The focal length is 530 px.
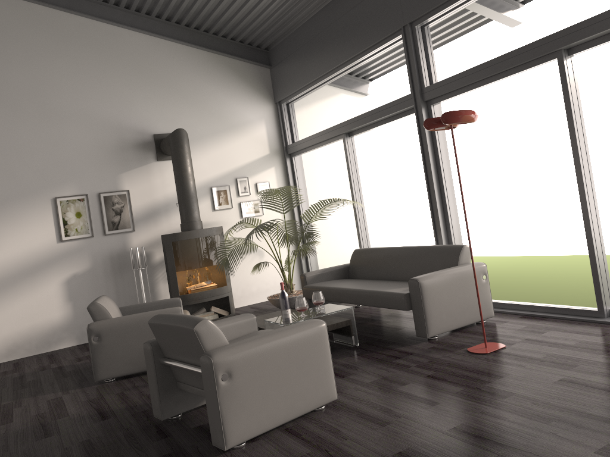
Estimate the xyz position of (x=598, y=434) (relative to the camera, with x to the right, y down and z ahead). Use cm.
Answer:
(134, 104, 241)

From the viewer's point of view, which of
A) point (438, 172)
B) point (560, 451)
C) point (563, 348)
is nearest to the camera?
point (560, 451)

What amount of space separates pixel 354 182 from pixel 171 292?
9.19 feet

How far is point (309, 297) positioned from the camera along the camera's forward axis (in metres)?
5.94

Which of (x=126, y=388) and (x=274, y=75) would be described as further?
(x=274, y=75)

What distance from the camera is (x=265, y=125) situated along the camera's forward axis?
838 centimetres

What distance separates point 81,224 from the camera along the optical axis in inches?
272

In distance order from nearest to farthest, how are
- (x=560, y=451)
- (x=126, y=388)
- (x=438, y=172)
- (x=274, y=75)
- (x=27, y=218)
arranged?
(x=560, y=451)
(x=126, y=388)
(x=438, y=172)
(x=27, y=218)
(x=274, y=75)

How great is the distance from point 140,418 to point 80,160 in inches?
173

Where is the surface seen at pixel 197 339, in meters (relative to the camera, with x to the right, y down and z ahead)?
(-0.59, 0.73, 2.92)

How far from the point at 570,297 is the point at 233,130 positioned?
16.9 ft

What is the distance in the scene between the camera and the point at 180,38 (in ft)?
25.6

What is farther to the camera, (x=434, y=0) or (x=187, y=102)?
(x=187, y=102)

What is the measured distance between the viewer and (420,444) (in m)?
2.58

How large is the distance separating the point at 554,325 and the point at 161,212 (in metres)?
5.22

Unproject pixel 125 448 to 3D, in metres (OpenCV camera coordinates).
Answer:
(-1.05, 1.41, 3.09)

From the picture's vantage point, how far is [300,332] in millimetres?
3159

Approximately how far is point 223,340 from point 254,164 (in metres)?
5.43

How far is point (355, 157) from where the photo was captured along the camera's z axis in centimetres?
713

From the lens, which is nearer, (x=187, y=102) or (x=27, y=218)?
(x=27, y=218)

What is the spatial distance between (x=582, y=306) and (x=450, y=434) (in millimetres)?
2817

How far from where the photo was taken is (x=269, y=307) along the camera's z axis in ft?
24.3

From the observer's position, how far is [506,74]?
15.6 ft
